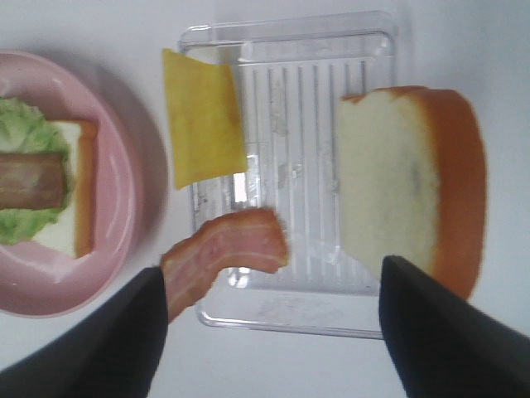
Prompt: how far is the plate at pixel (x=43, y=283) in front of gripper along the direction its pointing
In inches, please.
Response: 8 in

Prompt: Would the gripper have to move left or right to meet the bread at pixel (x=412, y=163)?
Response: right

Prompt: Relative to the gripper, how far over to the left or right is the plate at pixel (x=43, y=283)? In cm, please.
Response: 18 cm left

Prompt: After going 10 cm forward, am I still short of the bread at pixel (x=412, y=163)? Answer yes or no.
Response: no

